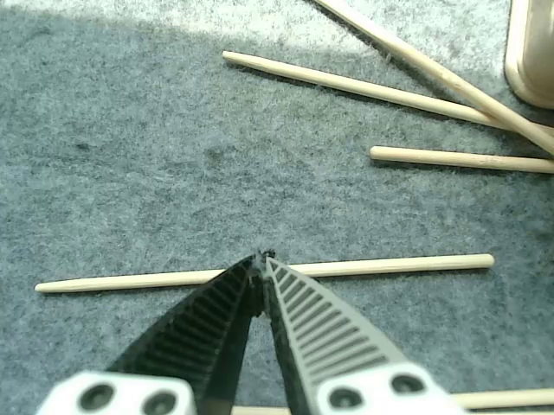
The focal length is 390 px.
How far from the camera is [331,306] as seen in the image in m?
0.10

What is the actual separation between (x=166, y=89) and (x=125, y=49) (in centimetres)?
3.0

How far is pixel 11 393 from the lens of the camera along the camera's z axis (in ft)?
0.55

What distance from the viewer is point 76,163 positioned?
18.1 centimetres

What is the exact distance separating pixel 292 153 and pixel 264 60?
4.5cm

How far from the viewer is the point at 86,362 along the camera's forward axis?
0.17 meters

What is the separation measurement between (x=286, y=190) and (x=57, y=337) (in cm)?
11.8

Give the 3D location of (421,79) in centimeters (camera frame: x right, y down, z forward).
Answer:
(6.5, -5.7, 17.5)

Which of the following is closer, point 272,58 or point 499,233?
point 499,233

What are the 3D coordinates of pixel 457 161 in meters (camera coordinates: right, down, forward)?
(0.076, -0.019, 0.166)

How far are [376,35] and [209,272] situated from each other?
0.426ft

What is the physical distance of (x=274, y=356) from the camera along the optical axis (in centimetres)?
16.1

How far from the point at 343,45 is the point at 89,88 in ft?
0.40

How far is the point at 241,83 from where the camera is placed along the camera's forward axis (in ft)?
0.60

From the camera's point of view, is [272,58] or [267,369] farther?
[272,58]

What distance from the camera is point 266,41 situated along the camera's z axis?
0.18 metres

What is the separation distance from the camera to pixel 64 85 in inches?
7.43

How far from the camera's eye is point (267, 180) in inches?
6.82

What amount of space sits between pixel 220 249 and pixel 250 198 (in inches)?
1.02

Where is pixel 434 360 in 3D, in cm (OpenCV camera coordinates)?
(6.3, 6.1, 15.6)
